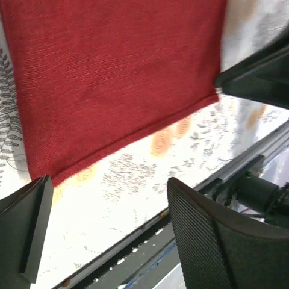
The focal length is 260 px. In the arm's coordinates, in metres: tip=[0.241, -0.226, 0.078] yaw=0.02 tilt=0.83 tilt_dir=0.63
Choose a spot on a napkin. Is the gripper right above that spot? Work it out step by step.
Napkin: pixel (113, 78)
Where the gripper would land: (53, 146)
Error right in the image ~ 0.060 m
Error up in the image ~ 0.042 m
Image right, in the arm's axes = (cos(yaw), sin(yaw)) = (cos(0.02), sin(0.02)) = (1.000, 0.020)
Image up, in the arm's axes = (-sin(yaw), cos(yaw)) = (-0.020, 1.000)
Move = error right * image right + error up * image up = 0.060 * (1.000, 0.020) + 0.042 * (-0.020, 1.000) = (0.059, 0.043) m
New position = tip + move = (0.241, -0.226) + (0.059, 0.043) = (0.300, -0.183) m
Distance to move = sqrt(0.059**2 + 0.043**2) = 0.073 m
Lined up (within 0.02 m)? 0.073 >= 0.02, so no
